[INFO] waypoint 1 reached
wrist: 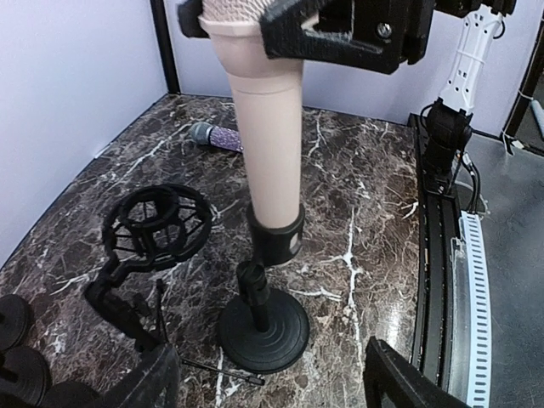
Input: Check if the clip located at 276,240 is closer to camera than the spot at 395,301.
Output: Yes
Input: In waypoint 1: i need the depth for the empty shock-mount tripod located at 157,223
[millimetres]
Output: 214 millimetres
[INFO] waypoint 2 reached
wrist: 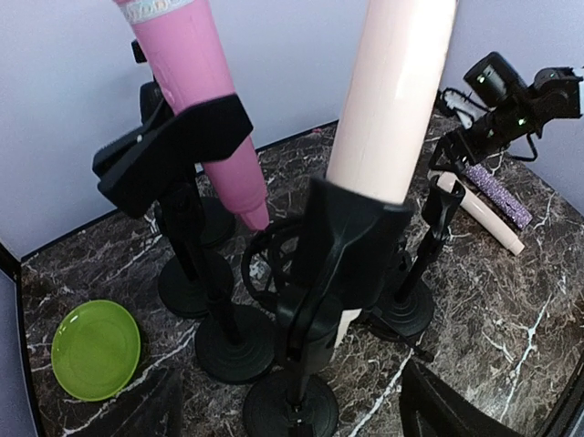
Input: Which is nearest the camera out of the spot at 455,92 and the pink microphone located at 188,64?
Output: The pink microphone located at 188,64
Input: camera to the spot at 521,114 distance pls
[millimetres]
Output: 331 millimetres
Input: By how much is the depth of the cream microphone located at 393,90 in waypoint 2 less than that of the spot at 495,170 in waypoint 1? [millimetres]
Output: 429 millimetres
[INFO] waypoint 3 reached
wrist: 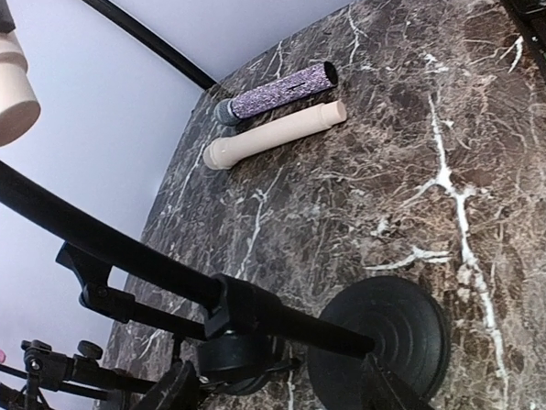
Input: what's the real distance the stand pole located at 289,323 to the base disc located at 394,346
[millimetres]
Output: 94 millimetres
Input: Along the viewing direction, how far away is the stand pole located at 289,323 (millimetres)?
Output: 139 millimetres
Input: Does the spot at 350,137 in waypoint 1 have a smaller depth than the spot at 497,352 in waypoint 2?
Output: No
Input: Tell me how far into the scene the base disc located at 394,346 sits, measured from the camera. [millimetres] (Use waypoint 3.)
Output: 184 millimetres
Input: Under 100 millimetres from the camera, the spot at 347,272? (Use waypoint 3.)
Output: No
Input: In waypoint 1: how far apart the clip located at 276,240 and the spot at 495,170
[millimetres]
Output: 623 millimetres
